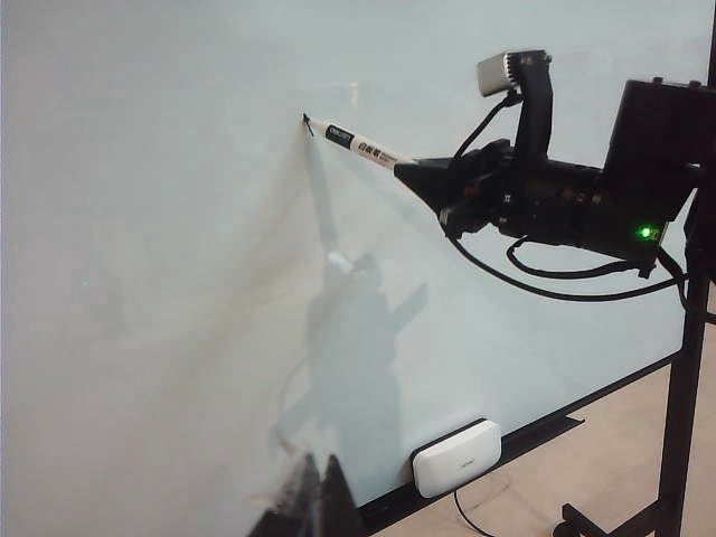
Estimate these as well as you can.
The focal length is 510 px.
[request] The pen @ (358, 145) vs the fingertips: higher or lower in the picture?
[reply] higher
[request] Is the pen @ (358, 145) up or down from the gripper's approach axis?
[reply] down
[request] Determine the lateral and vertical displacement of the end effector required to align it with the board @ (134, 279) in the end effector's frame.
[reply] left by 0.194 m / down by 0.140 m
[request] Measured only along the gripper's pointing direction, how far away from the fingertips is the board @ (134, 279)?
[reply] 0.314 m
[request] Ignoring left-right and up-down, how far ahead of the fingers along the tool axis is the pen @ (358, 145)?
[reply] 0.393 m
